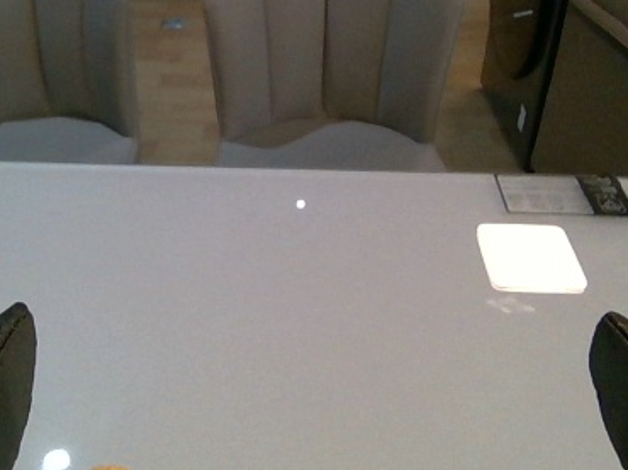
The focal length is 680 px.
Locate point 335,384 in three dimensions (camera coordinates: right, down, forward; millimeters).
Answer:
(16, 118, 554)

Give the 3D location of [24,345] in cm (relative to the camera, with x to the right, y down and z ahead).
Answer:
(-4.1, 1.6, 9.4)

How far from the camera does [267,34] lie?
3.743 feet

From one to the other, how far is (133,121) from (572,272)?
846 millimetres

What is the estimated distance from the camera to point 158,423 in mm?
507

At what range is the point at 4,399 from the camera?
87mm

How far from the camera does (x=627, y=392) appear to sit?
0.318 ft

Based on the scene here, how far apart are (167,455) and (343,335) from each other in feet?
0.612

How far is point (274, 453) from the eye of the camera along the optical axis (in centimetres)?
49.5

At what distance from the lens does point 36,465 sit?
0.465 metres

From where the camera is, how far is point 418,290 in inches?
25.50

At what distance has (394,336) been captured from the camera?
60.0cm

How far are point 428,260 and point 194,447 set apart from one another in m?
0.305

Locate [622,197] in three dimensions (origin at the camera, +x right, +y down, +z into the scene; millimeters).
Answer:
(346, -43, 789)

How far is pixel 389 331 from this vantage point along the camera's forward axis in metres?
0.606

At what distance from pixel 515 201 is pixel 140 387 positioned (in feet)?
1.511
